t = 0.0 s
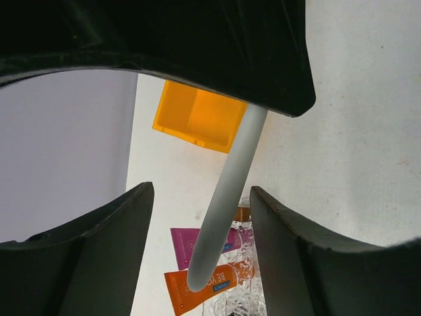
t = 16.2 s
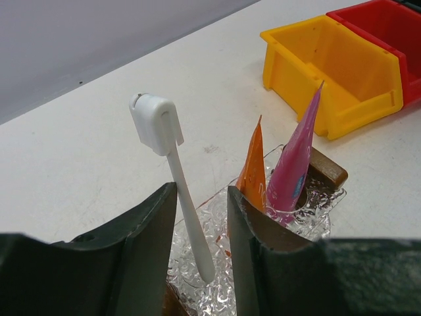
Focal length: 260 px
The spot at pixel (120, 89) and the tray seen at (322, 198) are 36 centimeters apart.
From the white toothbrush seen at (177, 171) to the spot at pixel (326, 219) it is 21 centimeters.
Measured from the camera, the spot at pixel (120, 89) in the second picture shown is 43 centimeters away.
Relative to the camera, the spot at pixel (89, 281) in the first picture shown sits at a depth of 8 centimeters.
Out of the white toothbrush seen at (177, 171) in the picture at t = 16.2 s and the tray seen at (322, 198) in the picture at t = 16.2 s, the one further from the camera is the tray.
